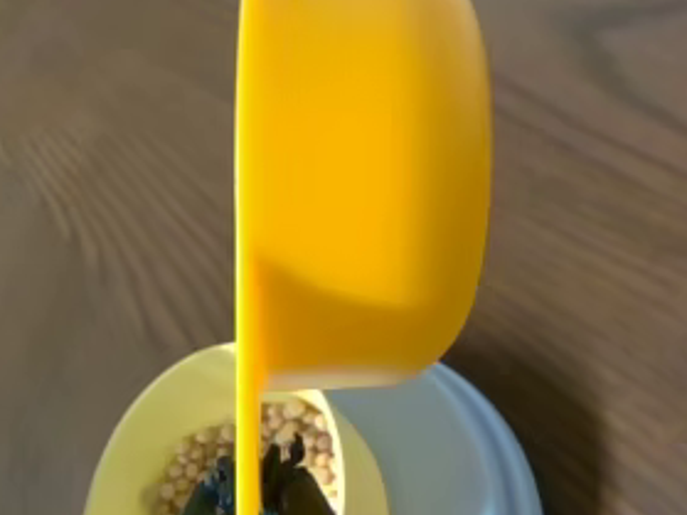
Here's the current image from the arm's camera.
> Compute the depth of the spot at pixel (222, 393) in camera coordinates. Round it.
Its depth is about 30 centimetres.
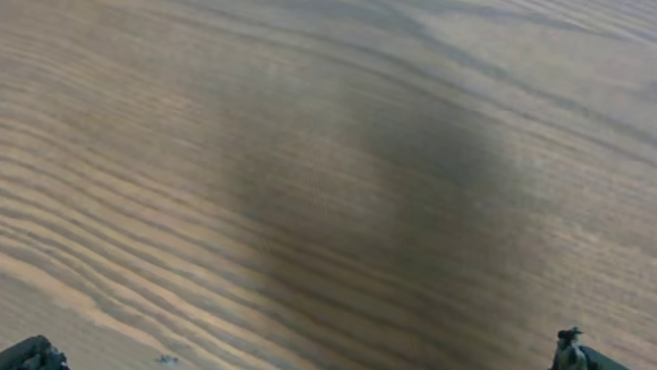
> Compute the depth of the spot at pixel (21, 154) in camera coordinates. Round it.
Its depth is about 30 centimetres.
